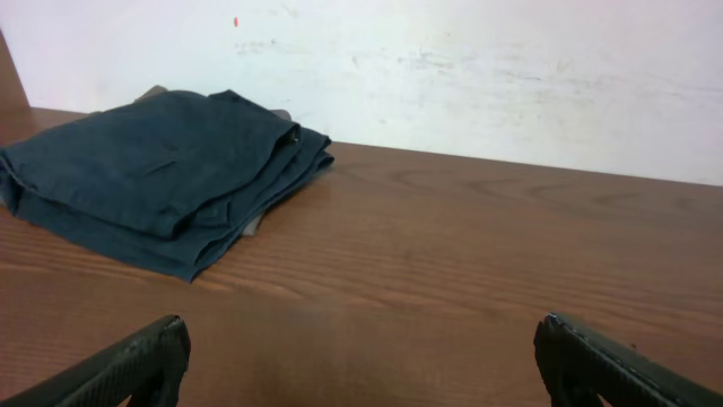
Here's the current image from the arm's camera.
Q: In image terms, is the black garment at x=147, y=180 left of the end effector?
[A] No [B] Yes
A: [B]
Q: If the end effector travels 100 mm straight along where it's pointed, does it stop short of the black garment?
[A] Yes [B] No
A: [A]
